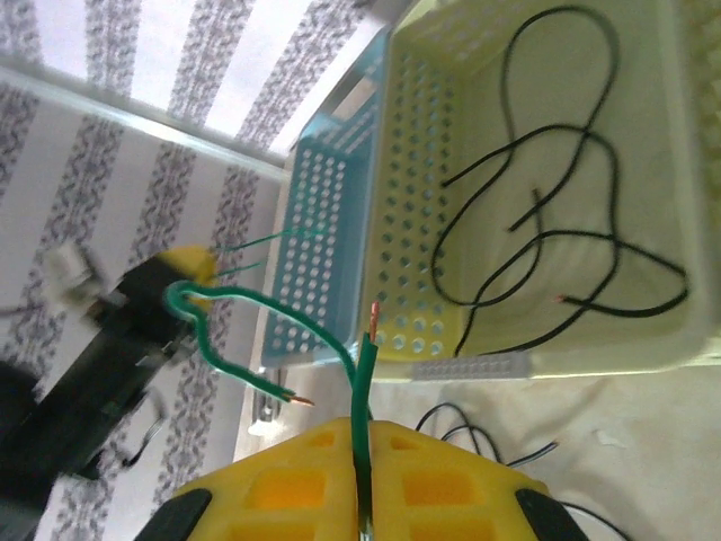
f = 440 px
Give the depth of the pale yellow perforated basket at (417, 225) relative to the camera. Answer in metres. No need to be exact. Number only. 0.34
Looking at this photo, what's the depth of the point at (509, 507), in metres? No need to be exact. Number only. 0.06
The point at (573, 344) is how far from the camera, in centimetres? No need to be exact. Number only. 25
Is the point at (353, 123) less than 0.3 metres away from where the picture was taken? no
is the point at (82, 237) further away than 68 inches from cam no
